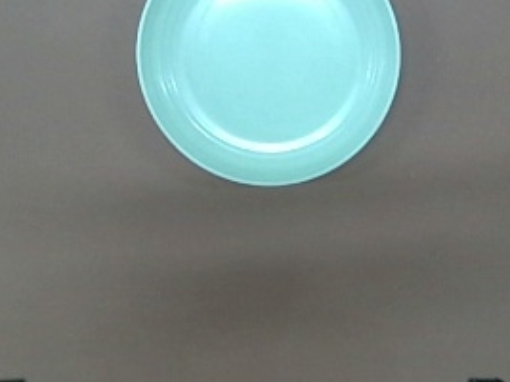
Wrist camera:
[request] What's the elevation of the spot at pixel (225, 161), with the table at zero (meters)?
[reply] ~0.017 m.
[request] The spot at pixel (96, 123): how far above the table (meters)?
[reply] ~0.000 m.
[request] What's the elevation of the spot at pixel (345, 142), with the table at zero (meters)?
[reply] ~0.018 m.
